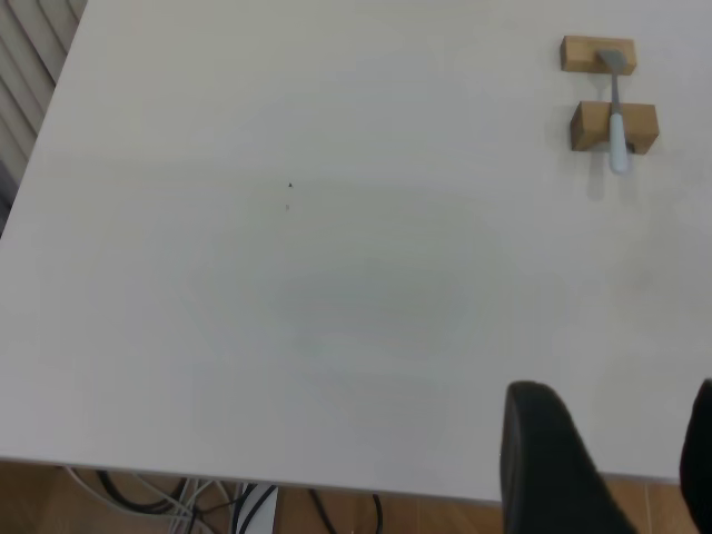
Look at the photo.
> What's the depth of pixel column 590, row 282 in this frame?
about 51.8 cm
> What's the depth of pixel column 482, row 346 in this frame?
about 49.5 cm
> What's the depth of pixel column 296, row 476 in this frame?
about 45.3 cm
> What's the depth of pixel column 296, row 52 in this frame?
about 62.3 cm
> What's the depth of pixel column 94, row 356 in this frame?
about 49.1 cm
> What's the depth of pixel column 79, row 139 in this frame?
about 57.9 cm
